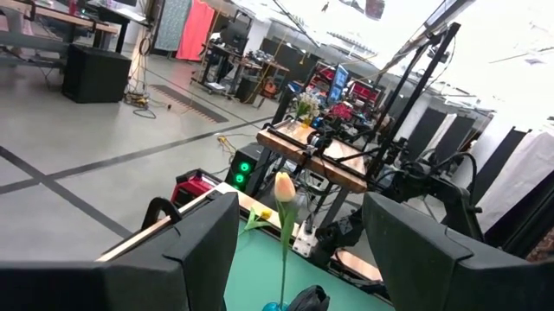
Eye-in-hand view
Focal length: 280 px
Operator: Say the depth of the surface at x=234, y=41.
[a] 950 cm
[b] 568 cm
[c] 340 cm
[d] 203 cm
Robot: [b] 568 cm
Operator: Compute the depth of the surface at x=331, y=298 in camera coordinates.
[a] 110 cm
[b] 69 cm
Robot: [b] 69 cm
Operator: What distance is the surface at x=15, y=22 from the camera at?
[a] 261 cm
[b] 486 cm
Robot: [a] 261 cm
